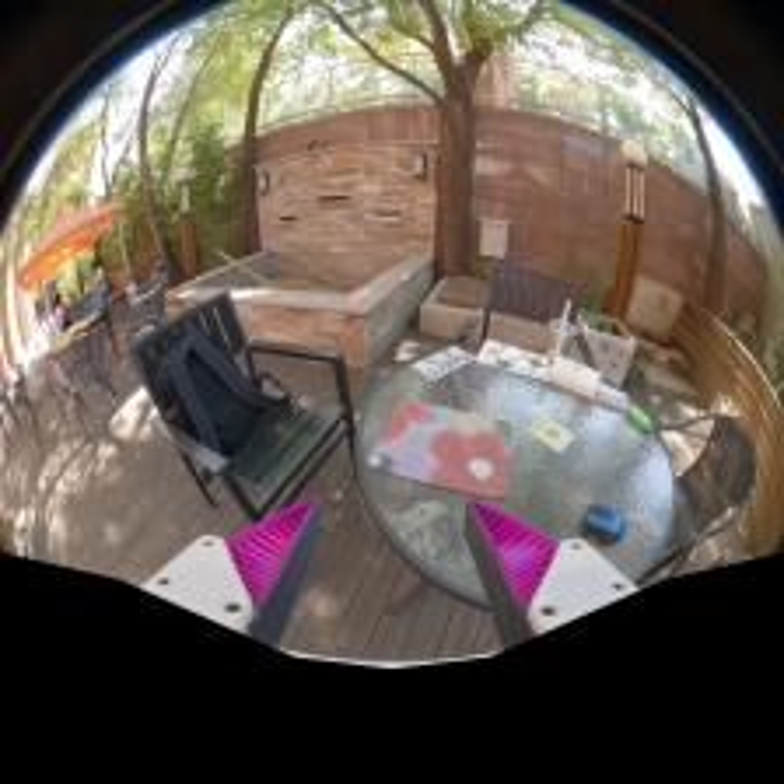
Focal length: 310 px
> Which is farther out, the black chair at (288, 460) or the red mat at (449, 446)?
The black chair is deeper.
> In terms of depth, which comes first from the camera: the stone block planter at (327, 299) or the tree trunk at (456, 159)?
It looks like the stone block planter is nearer.
> I'd like to know the width of the red mat at (449, 446).
Probably around 0.26 m.
